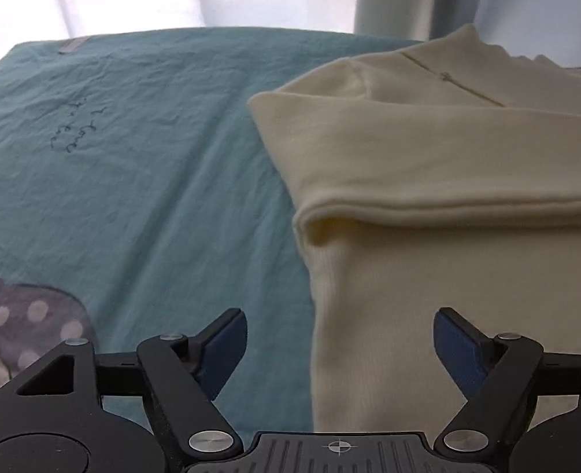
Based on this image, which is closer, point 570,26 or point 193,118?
point 193,118

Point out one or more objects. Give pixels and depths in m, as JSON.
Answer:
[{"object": "teal printed bedsheet", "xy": [134, 188], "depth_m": 0.279}]

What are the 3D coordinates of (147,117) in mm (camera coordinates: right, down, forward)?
(-118, -95, 333)

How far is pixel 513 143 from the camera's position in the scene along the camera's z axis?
10.24 inches

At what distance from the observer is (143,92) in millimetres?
359

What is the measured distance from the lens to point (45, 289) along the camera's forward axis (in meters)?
0.231

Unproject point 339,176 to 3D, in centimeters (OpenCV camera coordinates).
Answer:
(2.7, -3.3, 23.6)

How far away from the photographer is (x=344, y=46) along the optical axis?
375 millimetres

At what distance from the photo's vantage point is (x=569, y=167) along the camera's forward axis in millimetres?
239

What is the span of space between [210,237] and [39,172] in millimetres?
173

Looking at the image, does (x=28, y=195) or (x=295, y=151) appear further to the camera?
(x=28, y=195)

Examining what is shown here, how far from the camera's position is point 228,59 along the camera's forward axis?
375 millimetres

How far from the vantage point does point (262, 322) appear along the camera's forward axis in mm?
210

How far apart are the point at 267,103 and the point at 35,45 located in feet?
1.380

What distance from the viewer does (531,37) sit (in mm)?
428

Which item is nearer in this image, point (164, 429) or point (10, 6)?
point (164, 429)

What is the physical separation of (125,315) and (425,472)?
195 millimetres

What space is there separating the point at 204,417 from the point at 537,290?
0.192 m
